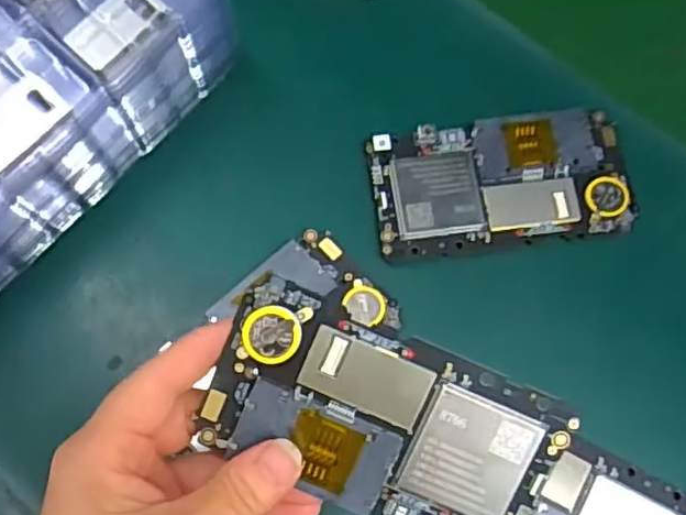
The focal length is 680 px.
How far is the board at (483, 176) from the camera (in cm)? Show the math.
Edge pixels: (373, 197), (626, 166)
True size ≈ 12.7 cm
Size in pixels = √((626 − 373)² + (197 − 166)²) = 255 px
Distance from the camera = focal length × true size ÷ size in pixels = 680 × 12.7 ÷ 255 = 33.9 cm
